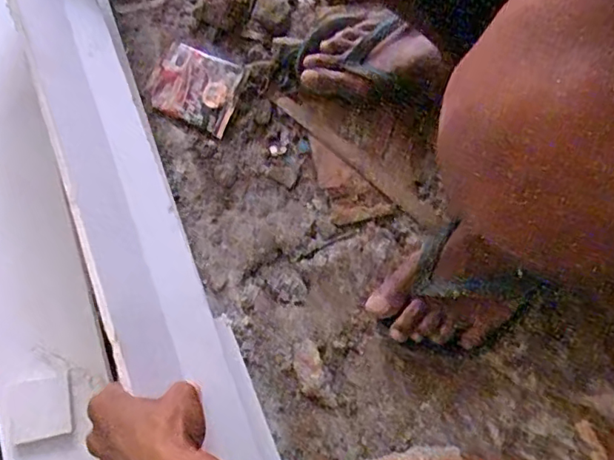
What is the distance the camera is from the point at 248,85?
643 millimetres

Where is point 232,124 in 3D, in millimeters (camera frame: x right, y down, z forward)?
(-84, -120, 634)

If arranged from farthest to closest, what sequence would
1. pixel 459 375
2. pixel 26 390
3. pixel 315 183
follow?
pixel 315 183 > pixel 459 375 > pixel 26 390

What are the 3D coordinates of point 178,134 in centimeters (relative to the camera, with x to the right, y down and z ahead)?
(-14.4, -10.7, 62.0)

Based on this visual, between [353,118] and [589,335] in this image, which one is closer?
[589,335]

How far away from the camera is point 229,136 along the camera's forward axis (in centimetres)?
63.0

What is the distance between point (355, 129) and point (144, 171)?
24.2cm

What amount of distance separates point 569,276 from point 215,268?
0.36 m

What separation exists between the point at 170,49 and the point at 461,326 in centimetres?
45.2

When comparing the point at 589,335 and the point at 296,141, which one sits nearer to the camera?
the point at 589,335

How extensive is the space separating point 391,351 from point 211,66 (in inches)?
14.73

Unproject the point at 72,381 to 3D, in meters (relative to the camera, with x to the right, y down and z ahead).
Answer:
(-0.217, 0.140, 0.507)

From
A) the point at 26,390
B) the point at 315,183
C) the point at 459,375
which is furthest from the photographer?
the point at 315,183

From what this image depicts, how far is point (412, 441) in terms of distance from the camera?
53.2 cm

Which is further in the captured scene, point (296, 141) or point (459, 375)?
point (296, 141)

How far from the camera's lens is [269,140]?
2.081 ft

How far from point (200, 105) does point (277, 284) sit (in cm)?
22.3

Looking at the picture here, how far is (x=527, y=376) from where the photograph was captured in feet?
1.85

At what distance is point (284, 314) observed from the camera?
22.85 inches

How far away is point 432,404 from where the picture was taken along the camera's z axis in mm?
550

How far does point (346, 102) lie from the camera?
0.64m

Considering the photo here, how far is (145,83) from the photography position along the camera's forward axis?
0.63 m

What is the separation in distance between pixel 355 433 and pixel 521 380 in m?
0.17
